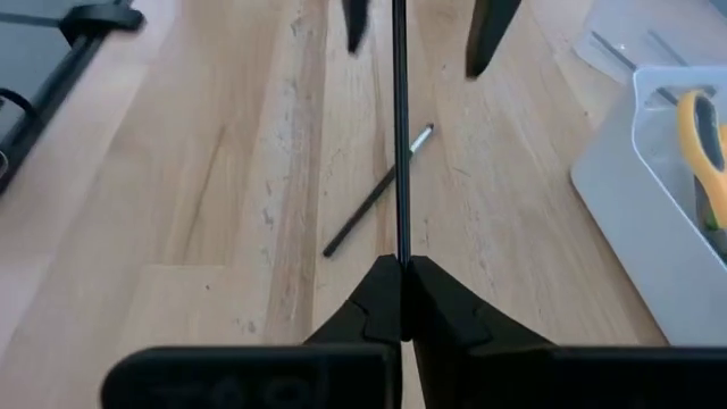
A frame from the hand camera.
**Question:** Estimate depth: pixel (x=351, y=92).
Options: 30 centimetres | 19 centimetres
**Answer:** 30 centimetres

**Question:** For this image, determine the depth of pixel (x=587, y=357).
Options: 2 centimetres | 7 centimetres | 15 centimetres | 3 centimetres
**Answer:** 3 centimetres

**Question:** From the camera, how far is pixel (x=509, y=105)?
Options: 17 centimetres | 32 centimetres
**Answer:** 32 centimetres

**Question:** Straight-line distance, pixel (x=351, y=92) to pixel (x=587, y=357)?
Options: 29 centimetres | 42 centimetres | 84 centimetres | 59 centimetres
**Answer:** 29 centimetres

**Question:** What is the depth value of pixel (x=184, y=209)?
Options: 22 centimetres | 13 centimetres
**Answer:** 22 centimetres

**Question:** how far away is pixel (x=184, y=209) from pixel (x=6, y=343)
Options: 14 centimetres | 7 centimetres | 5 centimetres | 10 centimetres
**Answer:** 10 centimetres

